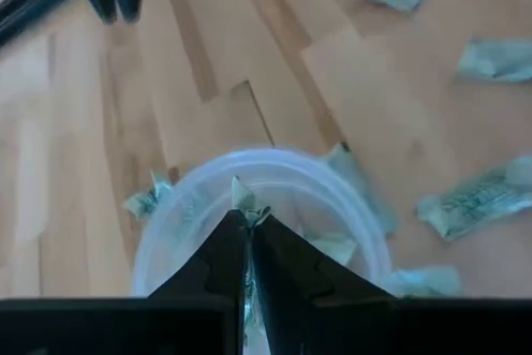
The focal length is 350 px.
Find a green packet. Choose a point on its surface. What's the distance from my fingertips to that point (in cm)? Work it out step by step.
Where the fingertips would meet: at (249, 226), depth ~ 11.0 cm
Green packet: at (497, 194), depth ~ 17.3 cm
Forward = object depth - fingertip depth = 17.3 - 11.0 = 6.3 cm
Right of the fingertips ~ 13.1 cm
Down from the fingertips ~ -0.4 cm
Total distance = sqrt(forward**2 + right**2 + down**2) = sqrt(6.3**2 + 13.1**2 + (-0.4)**2) = 14.5 cm
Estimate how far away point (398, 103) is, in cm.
21.9
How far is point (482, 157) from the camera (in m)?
0.188
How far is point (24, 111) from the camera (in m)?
0.407
